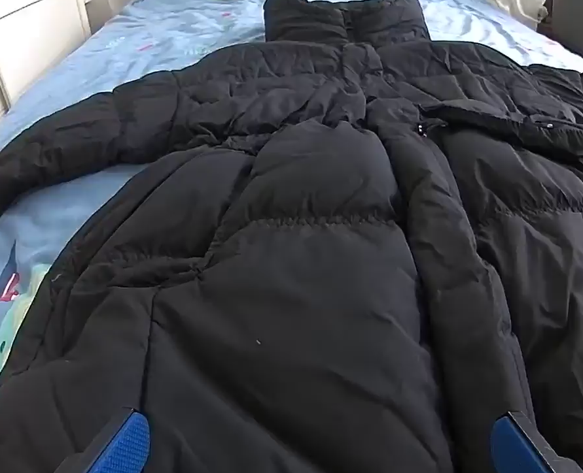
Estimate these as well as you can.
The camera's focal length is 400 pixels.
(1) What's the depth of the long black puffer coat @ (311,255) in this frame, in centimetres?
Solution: Its depth is about 22.8 centimetres.
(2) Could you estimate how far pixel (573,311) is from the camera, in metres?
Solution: Pixel (573,311) sits about 0.184 metres away.
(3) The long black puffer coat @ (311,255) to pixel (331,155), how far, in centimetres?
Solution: It's about 9.2 centimetres.
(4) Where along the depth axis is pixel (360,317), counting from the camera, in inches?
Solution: It's 7.7 inches away.
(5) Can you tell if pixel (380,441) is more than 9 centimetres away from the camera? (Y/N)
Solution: Y
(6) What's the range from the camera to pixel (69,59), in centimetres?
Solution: It's 94.3 centimetres away.
